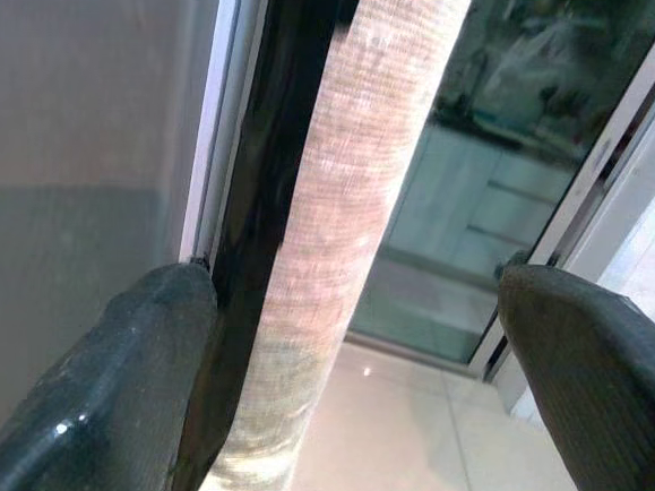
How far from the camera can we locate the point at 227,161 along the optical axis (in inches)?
3.40

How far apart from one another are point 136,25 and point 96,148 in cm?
2.5

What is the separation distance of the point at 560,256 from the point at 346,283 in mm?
1310

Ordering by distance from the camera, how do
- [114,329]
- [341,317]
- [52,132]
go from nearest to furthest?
[114,329] < [52,132] < [341,317]

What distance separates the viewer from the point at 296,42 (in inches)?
3.05

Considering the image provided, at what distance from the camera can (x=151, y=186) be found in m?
0.095

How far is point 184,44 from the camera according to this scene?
0.265 feet

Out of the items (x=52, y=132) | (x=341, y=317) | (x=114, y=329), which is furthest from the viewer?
(x=341, y=317)

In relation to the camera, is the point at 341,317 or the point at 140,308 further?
the point at 341,317

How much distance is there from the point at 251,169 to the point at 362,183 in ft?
0.074

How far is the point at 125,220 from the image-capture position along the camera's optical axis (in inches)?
3.90

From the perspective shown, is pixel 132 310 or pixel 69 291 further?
pixel 69 291

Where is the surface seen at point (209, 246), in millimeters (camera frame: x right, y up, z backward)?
(-24, 0, -95)

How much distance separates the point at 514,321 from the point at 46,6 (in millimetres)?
104

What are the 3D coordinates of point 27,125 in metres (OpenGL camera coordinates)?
(-0.057, 0.023, -0.086)

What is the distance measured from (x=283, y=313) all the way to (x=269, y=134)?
41mm

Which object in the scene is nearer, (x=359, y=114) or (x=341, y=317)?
(x=359, y=114)

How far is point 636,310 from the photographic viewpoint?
0.238ft

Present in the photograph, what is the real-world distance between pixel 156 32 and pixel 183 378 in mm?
62

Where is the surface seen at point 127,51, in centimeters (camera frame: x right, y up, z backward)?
(-3.6, 3.5, -8.2)

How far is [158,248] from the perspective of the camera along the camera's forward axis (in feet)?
0.327

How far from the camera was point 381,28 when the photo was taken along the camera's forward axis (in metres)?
0.078

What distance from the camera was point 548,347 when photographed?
83 mm
